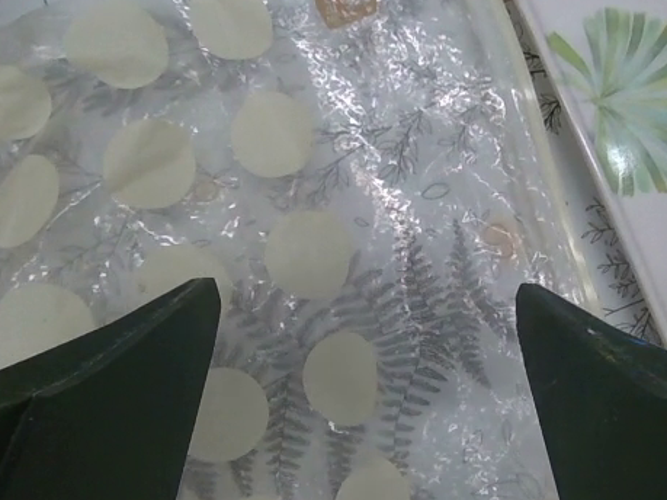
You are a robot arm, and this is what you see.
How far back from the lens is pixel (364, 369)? Roughly 20.4cm.
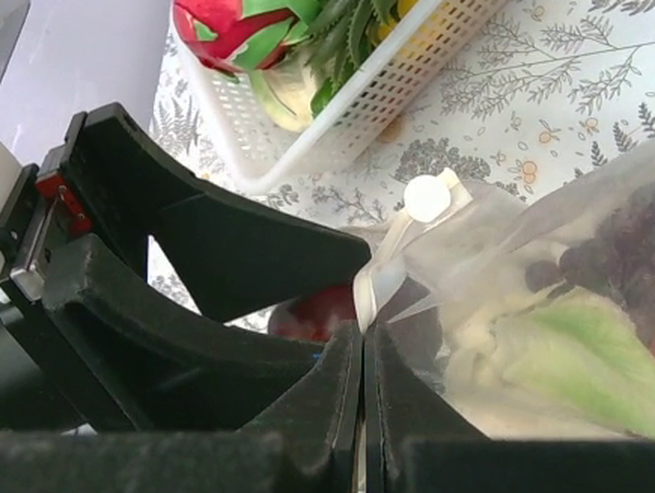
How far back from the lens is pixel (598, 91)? Roughly 39.1cm.
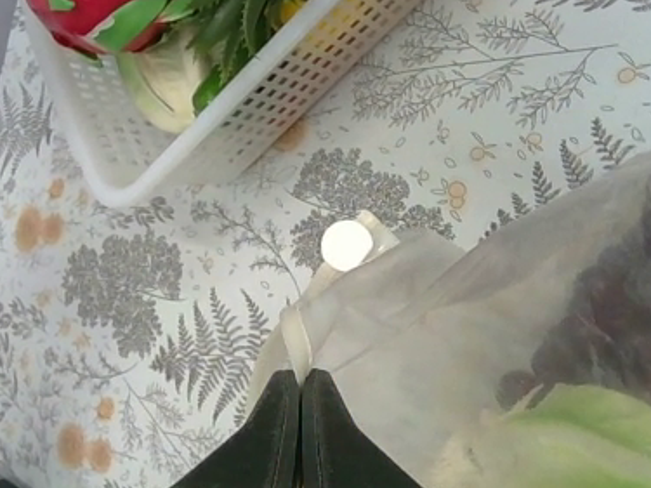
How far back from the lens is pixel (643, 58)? Roughly 36.8cm.
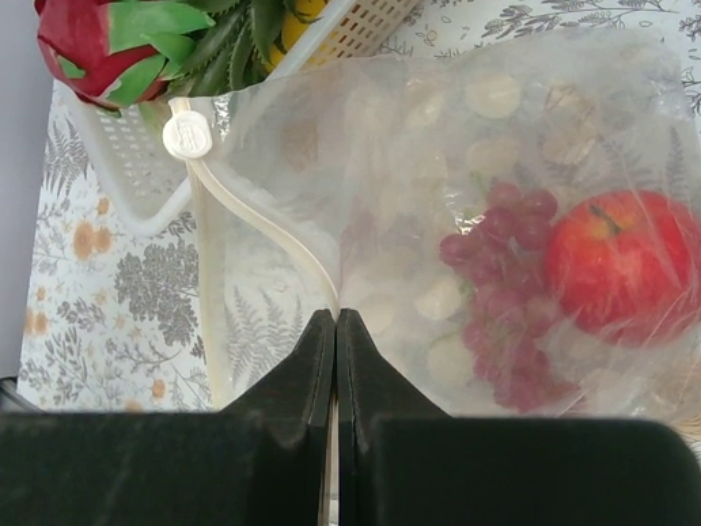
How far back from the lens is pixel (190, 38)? Roughly 30.8cm.
